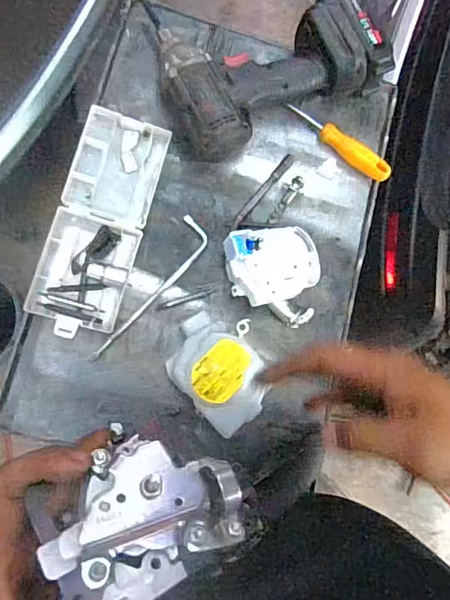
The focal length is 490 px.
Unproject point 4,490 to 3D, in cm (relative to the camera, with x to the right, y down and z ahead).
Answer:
(-10.8, 9.3, 24.5)

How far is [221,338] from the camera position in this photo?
476mm

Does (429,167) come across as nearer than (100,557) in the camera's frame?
No

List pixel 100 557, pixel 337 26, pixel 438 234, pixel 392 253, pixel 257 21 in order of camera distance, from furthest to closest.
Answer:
pixel 257 21, pixel 392 253, pixel 438 234, pixel 337 26, pixel 100 557

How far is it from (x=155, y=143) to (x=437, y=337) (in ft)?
2.552

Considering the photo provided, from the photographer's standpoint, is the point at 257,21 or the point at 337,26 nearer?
the point at 337,26

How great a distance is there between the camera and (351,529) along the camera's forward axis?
41.7cm

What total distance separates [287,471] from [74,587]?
0.863 feet

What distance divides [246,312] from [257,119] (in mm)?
218

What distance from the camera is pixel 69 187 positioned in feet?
1.617

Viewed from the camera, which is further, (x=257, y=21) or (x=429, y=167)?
(x=257, y=21)

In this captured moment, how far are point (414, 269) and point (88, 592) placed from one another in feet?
3.099

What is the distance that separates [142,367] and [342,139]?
0.328 m

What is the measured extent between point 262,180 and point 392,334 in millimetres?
690

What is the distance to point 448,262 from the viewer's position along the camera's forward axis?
0.963 m

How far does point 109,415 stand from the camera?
0.486 metres

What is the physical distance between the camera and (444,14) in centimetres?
99.7

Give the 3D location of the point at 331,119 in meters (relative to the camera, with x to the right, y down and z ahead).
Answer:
(0.124, -0.211, 0.555)

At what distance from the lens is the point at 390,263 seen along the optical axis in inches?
42.06

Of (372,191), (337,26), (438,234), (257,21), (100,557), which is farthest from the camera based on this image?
(257,21)

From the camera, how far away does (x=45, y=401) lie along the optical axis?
475mm

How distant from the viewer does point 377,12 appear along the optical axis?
1.545 meters

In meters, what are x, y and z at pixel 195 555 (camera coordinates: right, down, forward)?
(-0.014, 0.126, 0.246)
